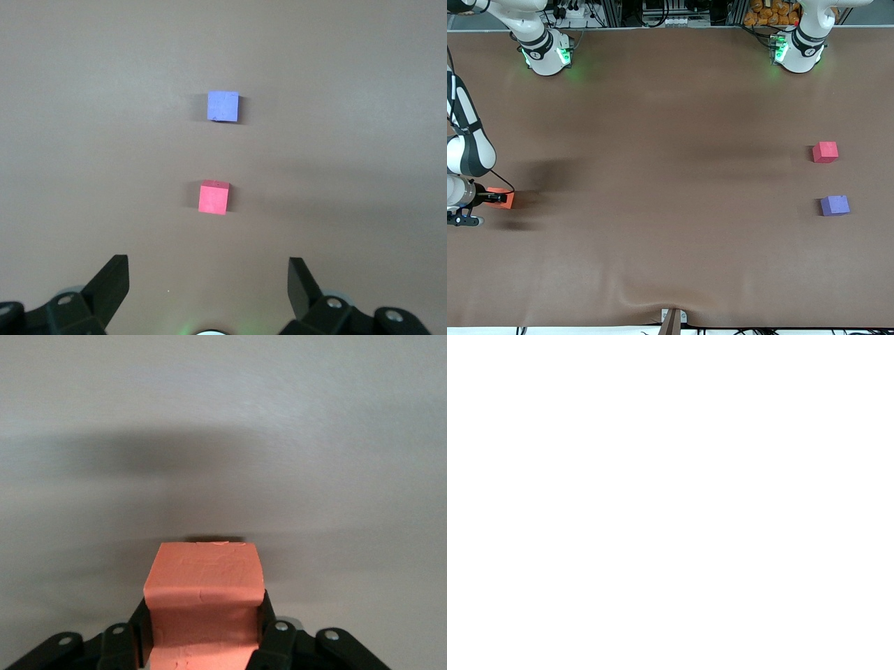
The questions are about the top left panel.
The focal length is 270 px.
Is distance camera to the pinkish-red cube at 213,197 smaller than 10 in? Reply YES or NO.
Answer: NO
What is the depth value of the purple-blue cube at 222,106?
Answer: approximately 21.7 in
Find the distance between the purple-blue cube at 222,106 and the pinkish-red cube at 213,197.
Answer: approximately 7.6 in
